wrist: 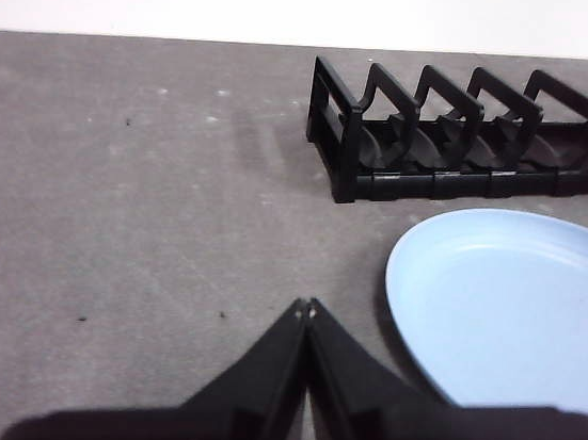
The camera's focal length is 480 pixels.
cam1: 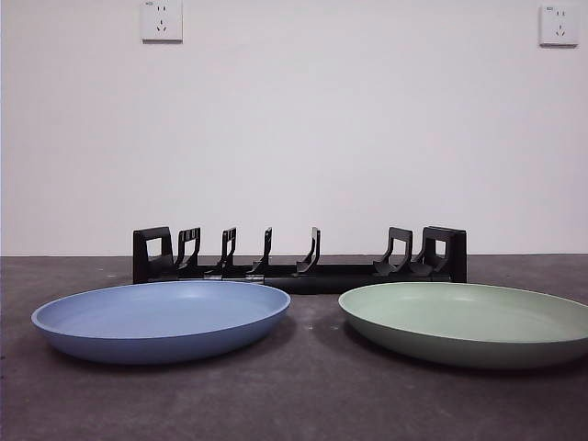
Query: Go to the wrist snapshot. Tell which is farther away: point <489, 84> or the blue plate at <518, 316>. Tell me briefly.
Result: Point <489, 84> is farther.
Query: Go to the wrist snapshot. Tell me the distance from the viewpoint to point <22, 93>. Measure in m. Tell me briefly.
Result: Estimated at 0.475 m.
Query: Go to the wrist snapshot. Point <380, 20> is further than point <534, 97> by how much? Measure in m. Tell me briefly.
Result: 0.254 m, approximately.
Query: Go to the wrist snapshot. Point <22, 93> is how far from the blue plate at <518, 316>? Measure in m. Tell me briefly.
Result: Close to 0.473 m.
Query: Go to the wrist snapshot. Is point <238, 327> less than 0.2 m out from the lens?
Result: no
